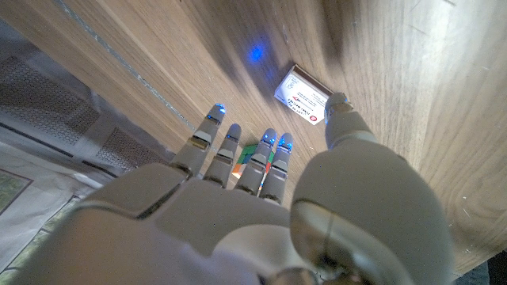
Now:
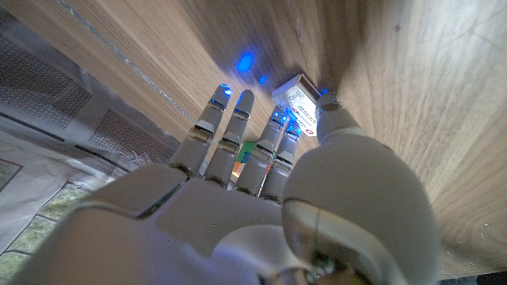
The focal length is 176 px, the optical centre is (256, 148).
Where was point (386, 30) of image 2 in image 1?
out of view
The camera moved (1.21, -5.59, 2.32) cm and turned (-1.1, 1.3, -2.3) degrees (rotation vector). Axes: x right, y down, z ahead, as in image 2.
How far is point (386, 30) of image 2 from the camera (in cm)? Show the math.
Match in image 1: out of view, so can't triangulate
Depth by eye ≈ 6.6 cm
